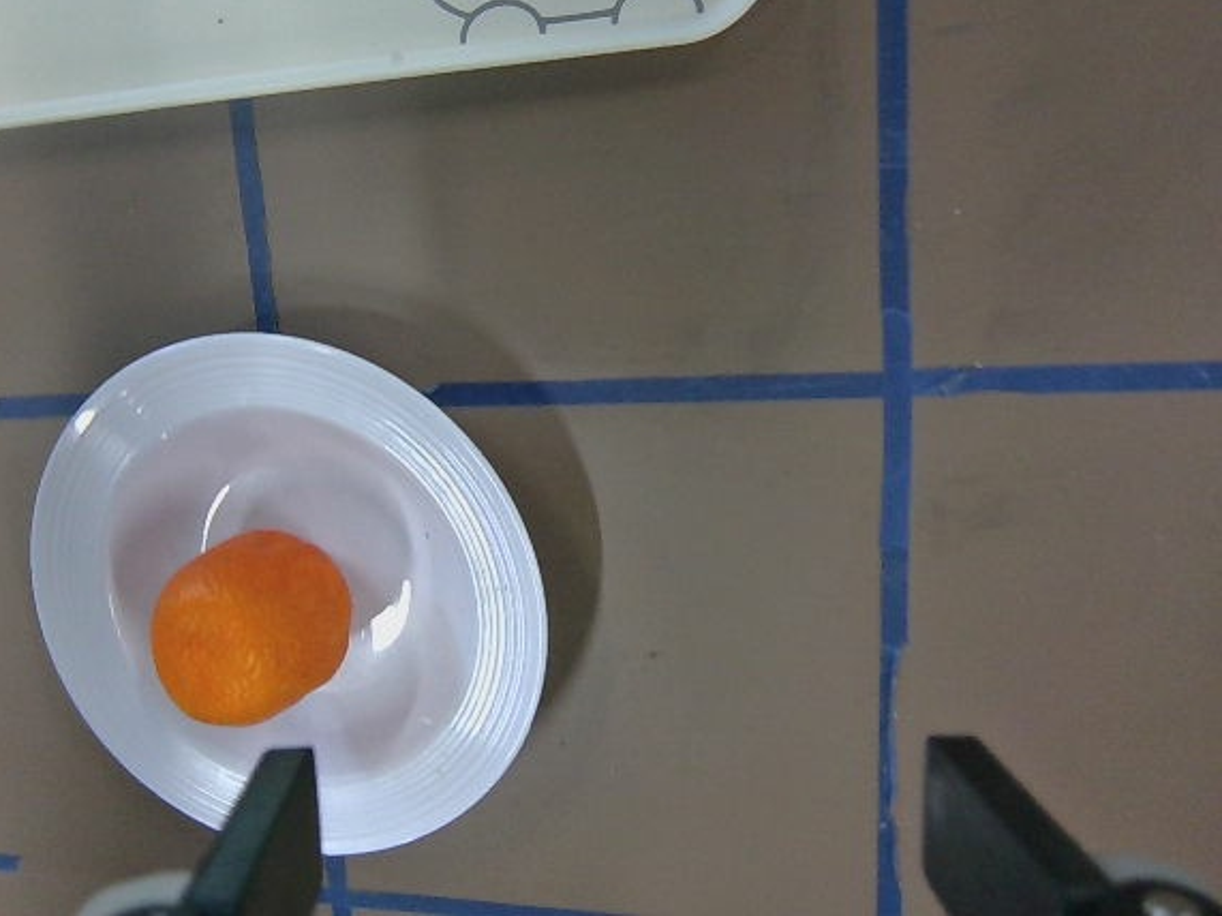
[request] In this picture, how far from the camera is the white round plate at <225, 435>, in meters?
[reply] Approximately 0.398 meters.
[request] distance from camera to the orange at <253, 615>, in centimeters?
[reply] Approximately 36.1 centimeters.
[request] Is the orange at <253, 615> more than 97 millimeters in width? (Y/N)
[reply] N.
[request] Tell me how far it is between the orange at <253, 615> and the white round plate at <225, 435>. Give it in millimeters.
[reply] Approximately 77 millimeters.
